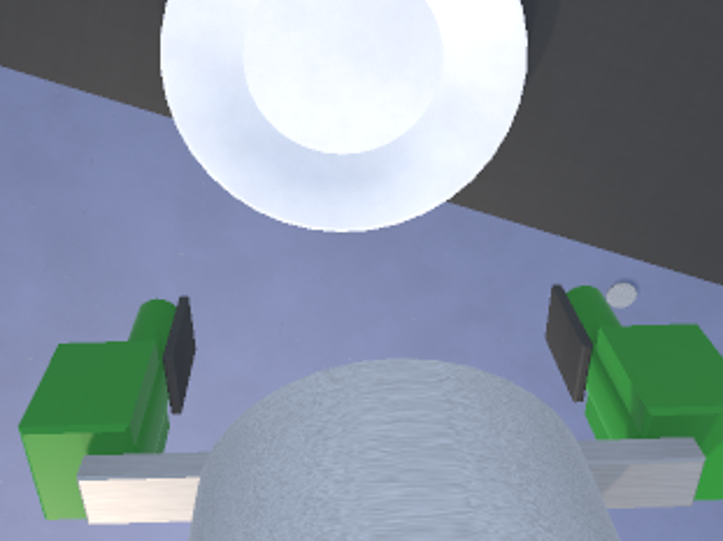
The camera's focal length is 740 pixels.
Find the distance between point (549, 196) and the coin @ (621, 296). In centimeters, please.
8.9 centimeters.
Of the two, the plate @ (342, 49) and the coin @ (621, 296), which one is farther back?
The coin.
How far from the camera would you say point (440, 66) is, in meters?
0.405 meters.
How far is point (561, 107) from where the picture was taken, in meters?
0.423 meters.
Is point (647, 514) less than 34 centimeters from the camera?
No.
